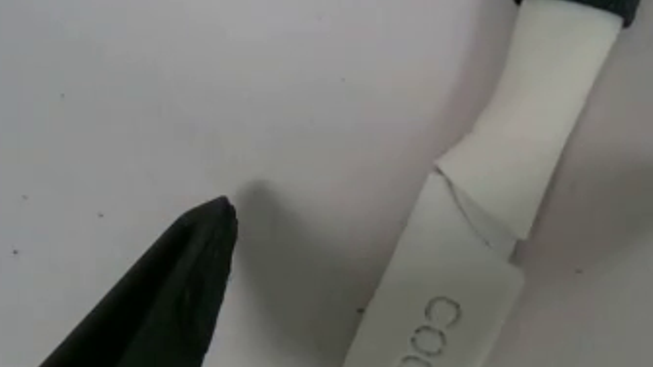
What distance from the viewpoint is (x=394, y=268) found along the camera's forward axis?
0.427 feet

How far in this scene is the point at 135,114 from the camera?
0.442 ft

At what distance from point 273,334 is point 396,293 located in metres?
0.027

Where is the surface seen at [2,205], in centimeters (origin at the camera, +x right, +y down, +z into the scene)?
(-6.4, 0.5, 14.0)

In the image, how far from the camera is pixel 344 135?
0.130 metres

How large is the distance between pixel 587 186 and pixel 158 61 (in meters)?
0.089

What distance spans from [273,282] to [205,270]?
0.029 metres

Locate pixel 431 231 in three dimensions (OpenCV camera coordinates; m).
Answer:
(0.022, 0.010, 0.128)

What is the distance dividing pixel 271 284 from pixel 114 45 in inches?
2.19

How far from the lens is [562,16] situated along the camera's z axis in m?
0.116

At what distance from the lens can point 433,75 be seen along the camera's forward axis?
127 mm

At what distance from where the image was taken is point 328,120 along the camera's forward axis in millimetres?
130

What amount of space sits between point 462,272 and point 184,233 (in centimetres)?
5.5

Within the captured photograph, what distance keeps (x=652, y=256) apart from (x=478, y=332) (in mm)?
40

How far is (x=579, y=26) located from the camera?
0.379ft

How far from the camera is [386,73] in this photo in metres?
0.128

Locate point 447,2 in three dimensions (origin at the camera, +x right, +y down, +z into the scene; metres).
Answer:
(0.024, -0.035, 0.125)

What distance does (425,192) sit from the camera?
0.128 m
